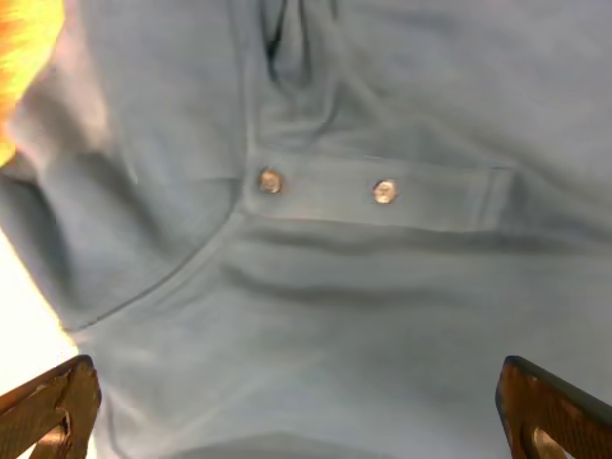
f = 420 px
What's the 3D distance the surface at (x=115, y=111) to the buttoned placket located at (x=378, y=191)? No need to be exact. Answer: Approximately 14 centimetres.
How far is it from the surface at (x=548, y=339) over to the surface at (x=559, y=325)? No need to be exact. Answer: Approximately 1 centimetre.
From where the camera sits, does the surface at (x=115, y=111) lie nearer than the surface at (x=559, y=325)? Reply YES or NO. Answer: YES.
